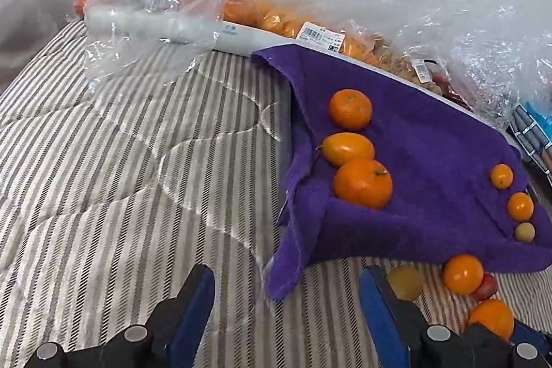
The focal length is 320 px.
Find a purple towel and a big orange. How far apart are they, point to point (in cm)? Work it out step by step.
Purple towel: pixel (445, 208), depth ≈ 26.9 cm
Big orange: pixel (350, 107), depth ≈ 27.6 cm
Offset across the image ≈ 12.8 cm
Depth offset = 27.6 - 26.9 = 0.7 cm
Total distance = sqrt(offset across the image^2 + depth offset^2) = sqrt(12.8^2 + 0.7^2) = 12.8 cm
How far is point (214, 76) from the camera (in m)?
0.293
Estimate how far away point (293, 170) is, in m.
0.182
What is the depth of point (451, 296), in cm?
21.5
